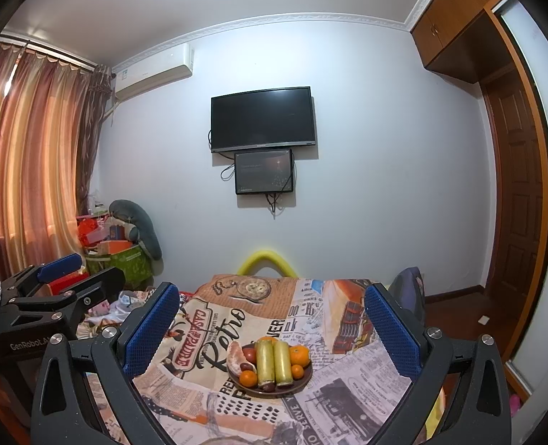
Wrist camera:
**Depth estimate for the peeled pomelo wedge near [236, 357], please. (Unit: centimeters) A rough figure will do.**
42

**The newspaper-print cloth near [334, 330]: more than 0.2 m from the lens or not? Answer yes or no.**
Yes.

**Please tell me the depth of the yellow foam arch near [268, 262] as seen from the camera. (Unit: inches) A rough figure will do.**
62

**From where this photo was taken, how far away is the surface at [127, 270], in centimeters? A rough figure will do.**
137

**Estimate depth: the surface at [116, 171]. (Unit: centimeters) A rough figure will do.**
166

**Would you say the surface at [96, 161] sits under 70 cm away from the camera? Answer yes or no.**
No.

